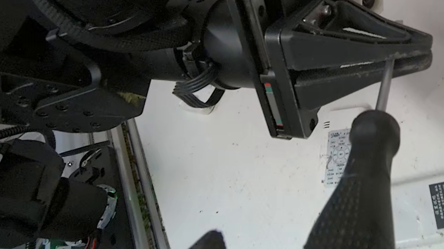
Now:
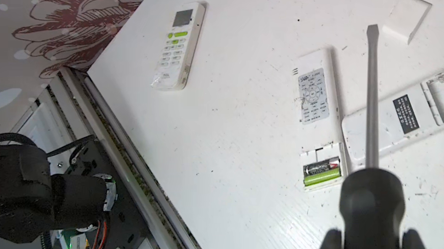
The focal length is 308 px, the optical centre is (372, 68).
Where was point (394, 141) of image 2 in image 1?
[424, 235]
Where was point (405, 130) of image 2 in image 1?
[439, 224]
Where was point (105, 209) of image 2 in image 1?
[99, 226]
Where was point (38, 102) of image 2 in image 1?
hidden
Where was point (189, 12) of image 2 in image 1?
hidden
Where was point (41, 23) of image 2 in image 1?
hidden
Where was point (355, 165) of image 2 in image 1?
out of view
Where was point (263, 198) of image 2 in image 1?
out of view
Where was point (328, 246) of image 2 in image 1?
on the gripper
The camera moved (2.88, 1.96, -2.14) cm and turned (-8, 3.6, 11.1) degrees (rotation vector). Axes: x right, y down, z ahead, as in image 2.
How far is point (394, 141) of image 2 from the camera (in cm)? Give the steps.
Same point in image 1: (424, 235)
Lens distortion: small, but non-square pixels can throw off triangulation
Depth by eye ≈ 31.9 cm
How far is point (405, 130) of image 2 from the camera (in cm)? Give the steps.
Same point in image 1: (439, 224)
Lens distortion: small, but non-square pixels can throw off triangulation
Depth by eye ≈ 31.8 cm
